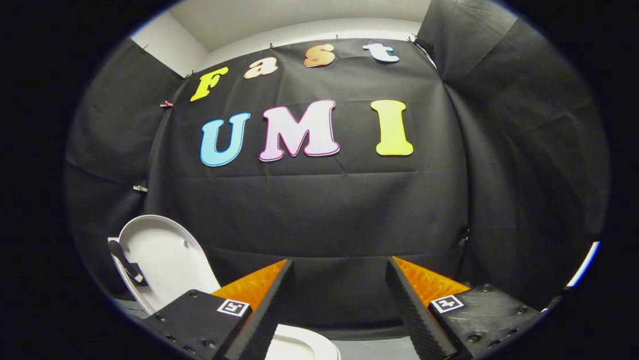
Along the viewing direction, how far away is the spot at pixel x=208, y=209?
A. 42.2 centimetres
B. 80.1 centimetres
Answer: B.
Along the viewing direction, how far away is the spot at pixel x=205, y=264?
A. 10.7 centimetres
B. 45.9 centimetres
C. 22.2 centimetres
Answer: B.
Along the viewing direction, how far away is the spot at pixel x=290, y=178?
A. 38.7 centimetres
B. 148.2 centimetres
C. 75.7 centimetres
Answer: C.
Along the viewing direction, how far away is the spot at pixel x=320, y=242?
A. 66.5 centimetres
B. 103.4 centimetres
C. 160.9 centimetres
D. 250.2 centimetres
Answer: A.
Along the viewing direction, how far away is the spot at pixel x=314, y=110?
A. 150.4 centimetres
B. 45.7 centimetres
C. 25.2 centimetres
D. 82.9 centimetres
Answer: D.
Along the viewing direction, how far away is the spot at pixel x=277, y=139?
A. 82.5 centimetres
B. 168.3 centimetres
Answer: A.
